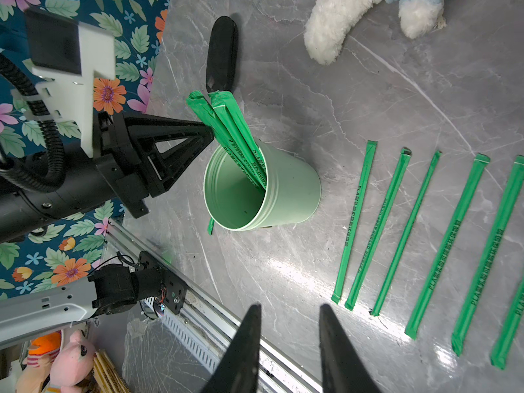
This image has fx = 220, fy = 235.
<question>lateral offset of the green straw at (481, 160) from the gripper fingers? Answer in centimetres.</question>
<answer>right 23.9 centimetres</answer>
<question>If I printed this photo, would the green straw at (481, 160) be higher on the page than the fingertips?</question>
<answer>yes</answer>
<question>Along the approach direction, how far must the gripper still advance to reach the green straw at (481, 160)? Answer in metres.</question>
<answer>approximately 0.195 metres</answer>
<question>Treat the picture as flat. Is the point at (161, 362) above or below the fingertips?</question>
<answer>below</answer>
